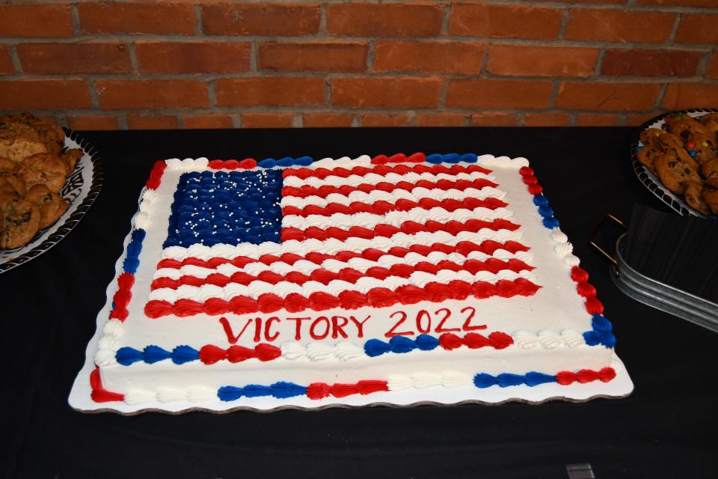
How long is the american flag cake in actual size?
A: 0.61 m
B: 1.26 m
A
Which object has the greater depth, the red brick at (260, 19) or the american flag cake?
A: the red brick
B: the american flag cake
A
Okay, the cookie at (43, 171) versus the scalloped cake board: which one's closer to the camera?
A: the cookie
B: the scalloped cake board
B
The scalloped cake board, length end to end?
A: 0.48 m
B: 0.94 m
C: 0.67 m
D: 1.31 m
C
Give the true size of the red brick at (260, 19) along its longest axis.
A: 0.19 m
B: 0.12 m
A
